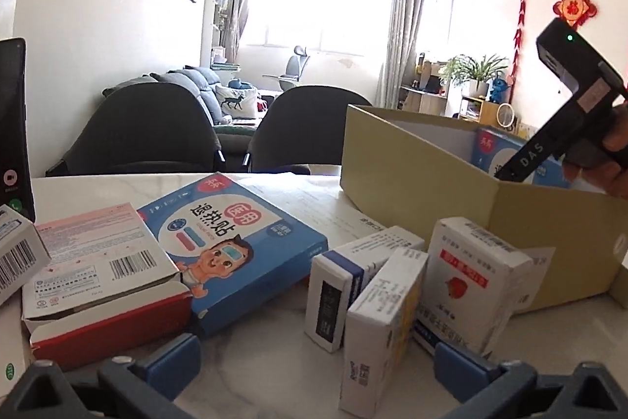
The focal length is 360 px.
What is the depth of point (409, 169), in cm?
30.0
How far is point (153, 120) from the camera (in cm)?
99.8
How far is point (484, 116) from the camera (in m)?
2.981
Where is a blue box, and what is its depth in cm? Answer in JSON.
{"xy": [237, 250], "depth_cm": 25.2}
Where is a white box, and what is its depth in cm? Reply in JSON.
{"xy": [381, 317], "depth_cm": 14.8}
